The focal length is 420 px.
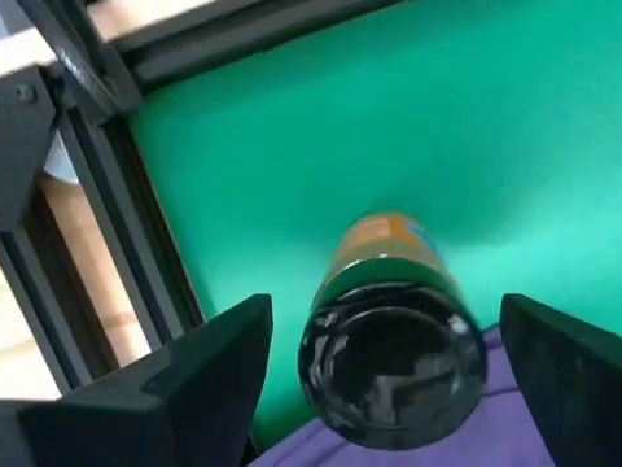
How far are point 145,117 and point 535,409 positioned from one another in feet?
0.63

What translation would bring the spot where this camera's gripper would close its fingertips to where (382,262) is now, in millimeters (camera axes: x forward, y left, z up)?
(1, 1, 12)

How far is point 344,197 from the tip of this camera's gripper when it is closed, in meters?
0.09

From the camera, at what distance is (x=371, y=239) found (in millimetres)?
140

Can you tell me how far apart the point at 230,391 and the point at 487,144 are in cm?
15.2

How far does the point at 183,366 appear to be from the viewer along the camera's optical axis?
2.73 inches

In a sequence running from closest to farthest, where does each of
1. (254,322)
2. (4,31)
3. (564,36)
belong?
(254,322) < (564,36) < (4,31)

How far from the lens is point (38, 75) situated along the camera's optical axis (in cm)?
18.3

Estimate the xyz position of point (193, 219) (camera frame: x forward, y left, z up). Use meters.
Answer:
(0.207, 0.055, 0.007)

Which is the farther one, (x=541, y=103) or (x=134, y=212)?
(x=134, y=212)

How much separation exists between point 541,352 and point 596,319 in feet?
0.45

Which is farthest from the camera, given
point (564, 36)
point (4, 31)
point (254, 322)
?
point (4, 31)

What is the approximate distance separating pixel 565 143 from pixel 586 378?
5.46 inches

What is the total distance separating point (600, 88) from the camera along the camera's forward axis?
16.7 cm

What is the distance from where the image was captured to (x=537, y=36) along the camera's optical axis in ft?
0.55

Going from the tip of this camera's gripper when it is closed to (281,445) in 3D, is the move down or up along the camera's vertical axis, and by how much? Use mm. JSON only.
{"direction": "down", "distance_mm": 78}

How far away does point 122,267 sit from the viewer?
0.20m

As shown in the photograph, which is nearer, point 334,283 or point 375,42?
point 334,283

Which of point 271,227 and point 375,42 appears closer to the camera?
point 375,42

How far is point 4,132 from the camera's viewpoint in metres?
0.19

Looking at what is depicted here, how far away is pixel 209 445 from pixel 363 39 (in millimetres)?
164

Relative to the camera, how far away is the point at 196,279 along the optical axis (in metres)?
0.21

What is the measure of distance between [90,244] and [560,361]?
0.683ft

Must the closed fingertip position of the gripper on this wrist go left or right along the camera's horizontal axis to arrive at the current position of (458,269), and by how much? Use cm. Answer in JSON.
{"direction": "right", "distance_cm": 4.9}

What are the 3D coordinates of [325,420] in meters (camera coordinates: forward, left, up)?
(0.100, -0.004, -0.045)

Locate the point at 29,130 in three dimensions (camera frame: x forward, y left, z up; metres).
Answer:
(0.191, 0.120, 0.044)

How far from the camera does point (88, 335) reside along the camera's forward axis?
21.6cm
